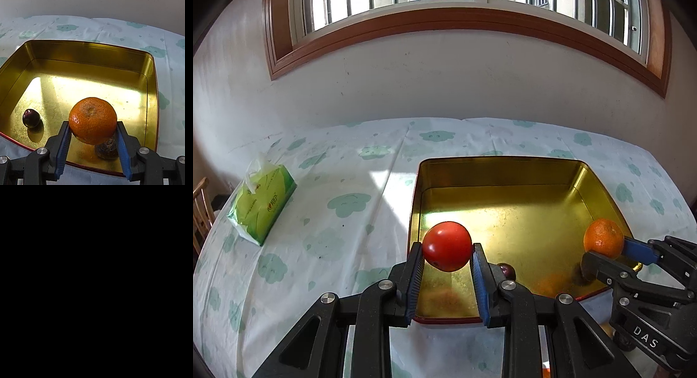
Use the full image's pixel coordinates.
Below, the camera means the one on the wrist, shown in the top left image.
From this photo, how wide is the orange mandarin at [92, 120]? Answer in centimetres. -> 4 centimetres
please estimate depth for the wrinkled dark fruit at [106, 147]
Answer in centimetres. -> 14 centimetres
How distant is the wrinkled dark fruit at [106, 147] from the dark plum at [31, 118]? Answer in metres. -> 0.10 metres
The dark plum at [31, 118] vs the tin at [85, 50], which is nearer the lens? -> the dark plum
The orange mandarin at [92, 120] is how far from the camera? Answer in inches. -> 4 inches
